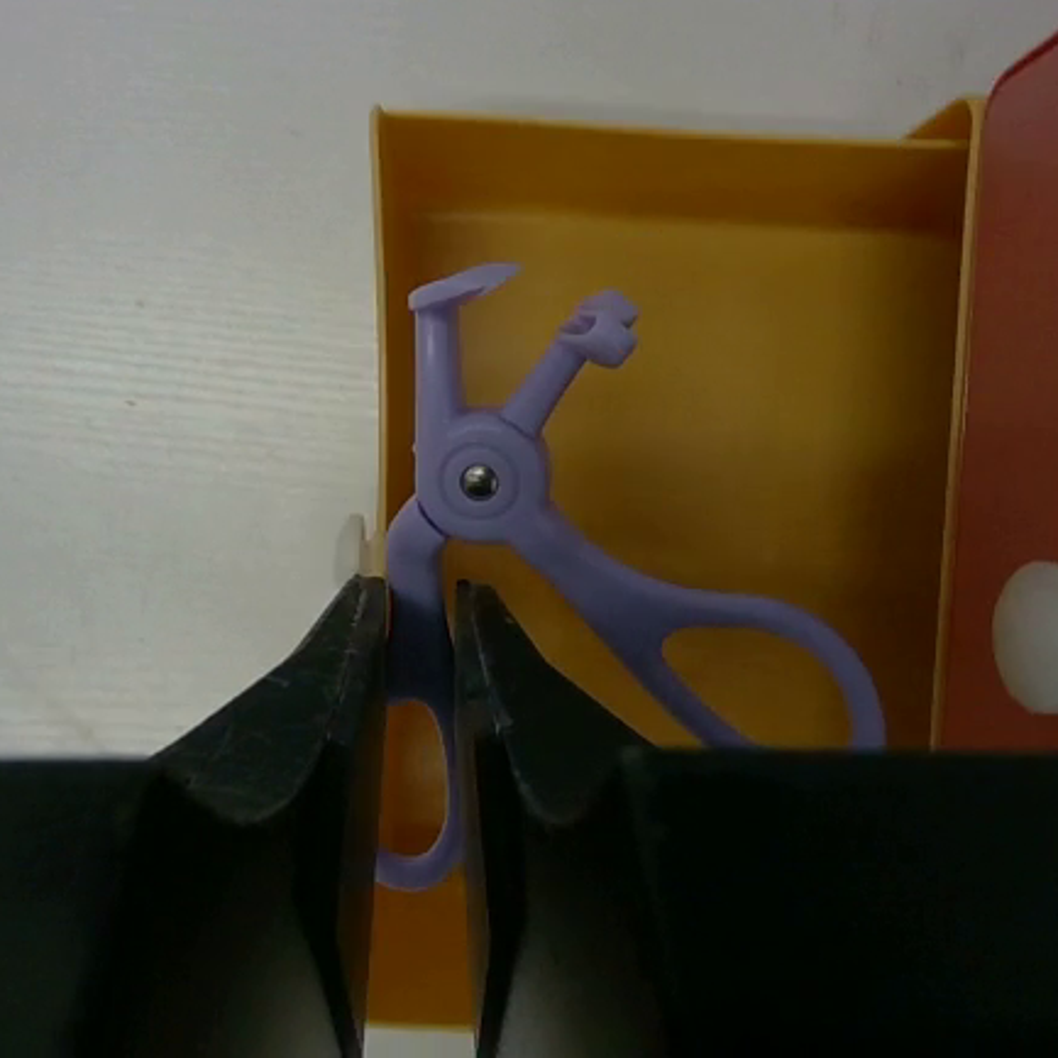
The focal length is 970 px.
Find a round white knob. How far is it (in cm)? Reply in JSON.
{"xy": [1049, 631], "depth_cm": 13.3}
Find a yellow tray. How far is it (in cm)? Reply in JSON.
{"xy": [766, 453], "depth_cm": 24.2}
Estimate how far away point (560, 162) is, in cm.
20.6
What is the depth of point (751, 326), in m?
0.241
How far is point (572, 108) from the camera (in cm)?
24.5
